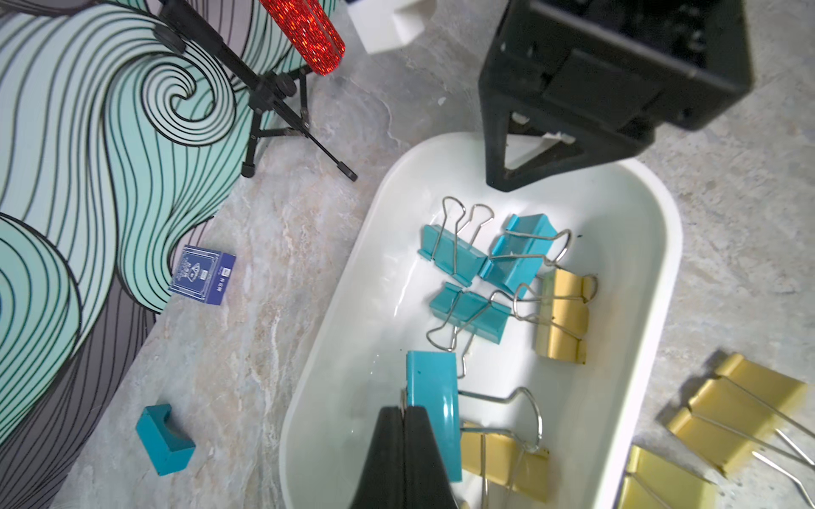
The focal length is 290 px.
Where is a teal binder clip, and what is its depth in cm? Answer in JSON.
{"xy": [513, 264], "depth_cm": 18.9}
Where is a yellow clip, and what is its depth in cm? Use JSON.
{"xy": [658, 485], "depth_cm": 14.1}
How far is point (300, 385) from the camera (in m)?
0.187
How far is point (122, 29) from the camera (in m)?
0.308
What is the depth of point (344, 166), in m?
0.296
